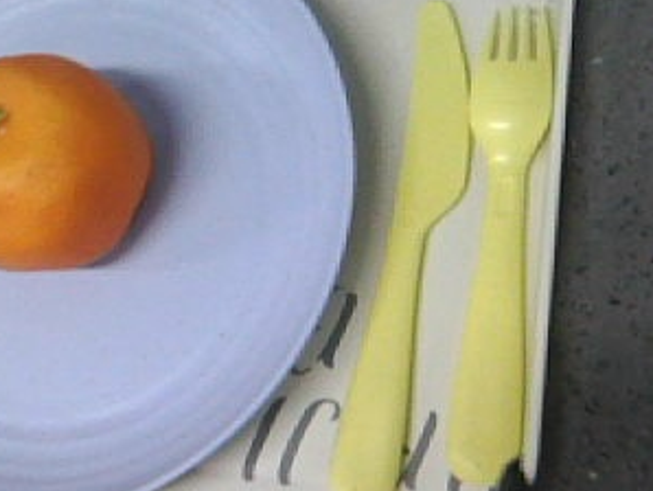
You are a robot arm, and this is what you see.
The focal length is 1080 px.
Estimate the distance from the camera to the spot at (272, 154). Answer in cm. A rough figure will do. Tell me briefly. -> Estimated at 37 centimeters.
Please verify whether the lens is less than 90 centimeters from the spot at (150, 356). Reply YES or NO. -> YES
Measure the straight-line distance from the spot at (82, 255) to the spot at (79, 27). Answer in cm. A rough figure will do. Tell me briefly. -> About 10 centimeters.
I'd like to know the distance between the spot at (465, 198) and the spot at (60, 126). Answer in cm. A rough figure will do. Tell me briefly. -> Around 13 centimeters, point to point.
What's the distance from my viewpoint to the spot at (79, 27)? Answer in cm. A rough figure will do. Answer in a sentence. -> That's 40 centimeters.
